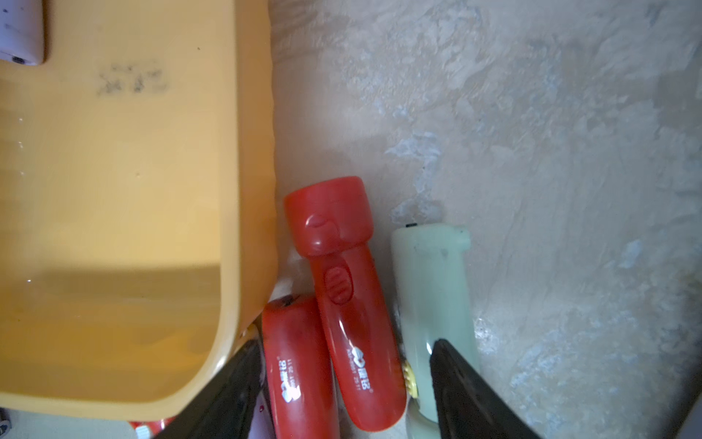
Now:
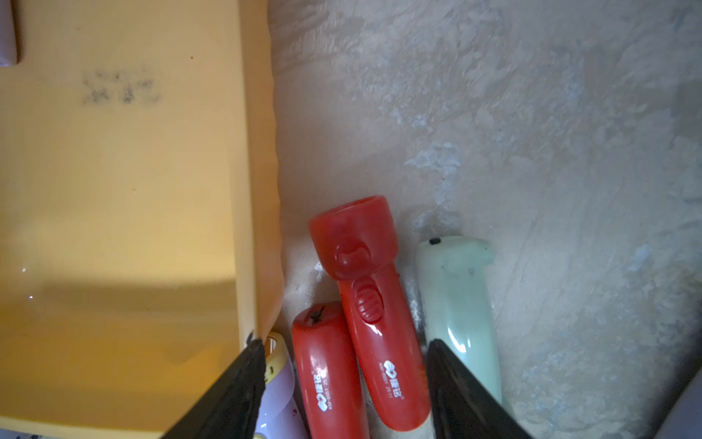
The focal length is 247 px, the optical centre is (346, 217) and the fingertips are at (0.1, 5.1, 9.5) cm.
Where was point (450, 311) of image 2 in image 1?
[422, 296]
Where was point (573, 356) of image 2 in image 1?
[566, 363]
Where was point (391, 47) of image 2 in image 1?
[374, 42]
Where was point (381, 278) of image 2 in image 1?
[352, 258]
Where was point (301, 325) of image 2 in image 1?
[271, 307]
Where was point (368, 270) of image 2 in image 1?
[338, 248]
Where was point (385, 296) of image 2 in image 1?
[355, 278]
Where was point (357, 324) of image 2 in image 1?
[326, 305]
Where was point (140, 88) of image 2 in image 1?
[150, 78]
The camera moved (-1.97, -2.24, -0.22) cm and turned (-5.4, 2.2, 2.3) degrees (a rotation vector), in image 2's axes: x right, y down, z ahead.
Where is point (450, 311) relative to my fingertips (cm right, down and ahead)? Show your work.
In image 1: (422, 296)
Lens distortion: small
With the camera's turn undone = (422, 296) rotated by (5.4, -2.2, -2.3) degrees = (413, 268)
Shift in y = 268 - 311 = -43 px
Pixels from centre = 268 - 217 = 51 px
Depth = (focal length * move down - pixels from centre * move ahead) / shift = (247 * (-2.24) - 51 * (-0.22)) / (-43) = (-553.28 - (-11.22)) / (-43) = -542.06 / (-43) = 12.6 cm
Right of the camera ~ 5.3 cm
Down from the camera ~ 4.5 cm
From the fingertips = (right, down, depth) - fingertips = (5.3, 4.5, 12.6) - (0.1, 5.1, 9.5) = (5.2, -0.6, 3.1) cm
Would closing now pinch that exact spot? no
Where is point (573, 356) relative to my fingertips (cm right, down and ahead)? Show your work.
In image 1: (566, 363)
Lens distortion: small
With the camera's turn undone = (566, 363) rotated by (5.4, -2.2, -2.3) degrees = (545, 321)
Shift in y = 321 - 356 = -35 px
Pixels from centre = 321 - 217 = 104 px
Depth = (focal length * move down - pixels from centre * move ahead) / shift = (247 * (-2.24) - 104 * (-0.22)) / (-35) = (-553.28 - (-22.88)) / (-35) = -530.4 / (-35) = 15.2 cm
Right of the camera ~ 14.1 cm
Down from the camera ~ 8.1 cm
From the fingertips = (right, down, depth) - fingertips = (14.1, 8.1, 15.2) - (0.1, 5.1, 9.5) = (14.0, 3.0, 5.7) cm
Would closing now pinch that exact spot? no
